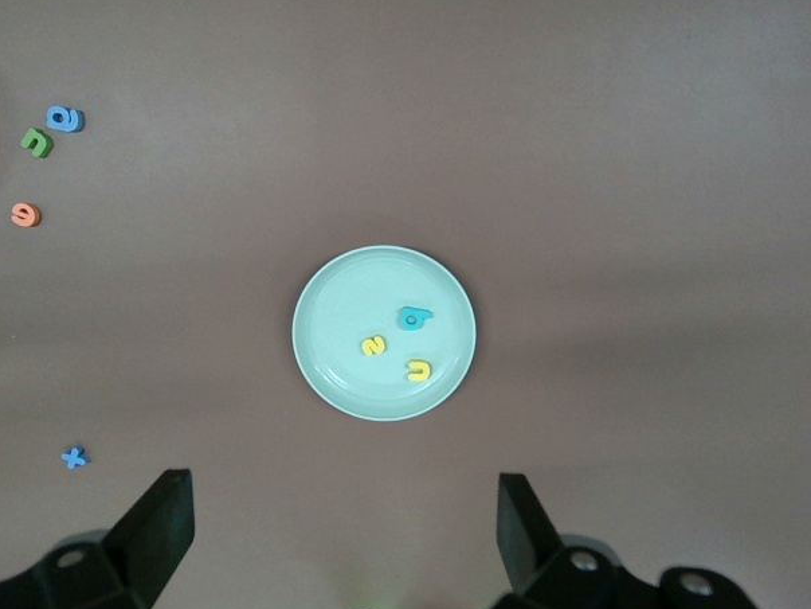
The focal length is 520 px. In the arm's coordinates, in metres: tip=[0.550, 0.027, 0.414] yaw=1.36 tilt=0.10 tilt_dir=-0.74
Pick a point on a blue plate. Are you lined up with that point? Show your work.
Blue plate: at (383, 326)
Going straight down, the gripper lands at: (389, 274)
Gap right in the image ~ -0.008 m
Gap up in the image ~ -0.059 m
Image right, in the arm's axes = (cos(yaw), sin(yaw)) = (cos(1.36), sin(1.36)) = (0.209, 0.978)
Image up, in the arm's axes = (-sin(yaw), cos(yaw)) = (-0.978, 0.209)
Move = gap right * image right + gap up * image up = -0.008 * (0.209, 0.978) + (-0.059) * (-0.978, 0.209) = (0.056, -0.020) m
New position = tip + move = (0.550, 0.027) + (0.056, -0.020) = (0.606, 0.007) m
Length of the move = sqrt(0.056**2 + (-0.020)**2) = 0.059 m
Lined up (within 0.02 m)? 0.059 >= 0.02, so no
